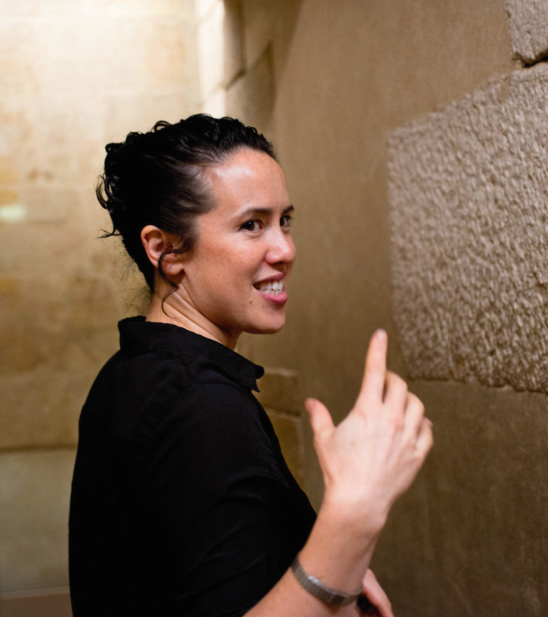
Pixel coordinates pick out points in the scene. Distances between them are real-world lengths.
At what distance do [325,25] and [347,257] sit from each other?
0.82m

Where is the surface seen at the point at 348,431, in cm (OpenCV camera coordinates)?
(8, 13, 74)

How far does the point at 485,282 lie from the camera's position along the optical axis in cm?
165

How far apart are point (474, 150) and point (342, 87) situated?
790 millimetres

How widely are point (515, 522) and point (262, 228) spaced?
0.97 m

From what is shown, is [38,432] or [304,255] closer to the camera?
[304,255]

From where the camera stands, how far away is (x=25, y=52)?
3705mm

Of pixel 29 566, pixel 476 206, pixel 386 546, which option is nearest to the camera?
pixel 476 206

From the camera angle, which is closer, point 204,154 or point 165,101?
point 204,154

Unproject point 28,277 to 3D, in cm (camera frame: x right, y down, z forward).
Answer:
(-133, -17, 372)

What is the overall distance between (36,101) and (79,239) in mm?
778

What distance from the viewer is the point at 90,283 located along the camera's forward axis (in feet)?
12.4

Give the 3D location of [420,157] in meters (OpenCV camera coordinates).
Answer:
(0.40, -0.41, 1.88)

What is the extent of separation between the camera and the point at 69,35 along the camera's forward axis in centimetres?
375

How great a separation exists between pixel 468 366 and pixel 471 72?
72 centimetres

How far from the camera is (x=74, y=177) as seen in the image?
3.79m

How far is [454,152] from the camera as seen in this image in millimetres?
1739

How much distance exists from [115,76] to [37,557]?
8.71 ft

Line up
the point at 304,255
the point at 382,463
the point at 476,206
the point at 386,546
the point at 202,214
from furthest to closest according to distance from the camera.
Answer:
the point at 304,255 > the point at 386,546 > the point at 476,206 > the point at 202,214 > the point at 382,463

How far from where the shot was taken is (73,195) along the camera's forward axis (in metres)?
3.78

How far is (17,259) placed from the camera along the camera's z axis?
372 centimetres

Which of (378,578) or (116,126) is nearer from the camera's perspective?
(378,578)

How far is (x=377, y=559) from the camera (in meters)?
2.28
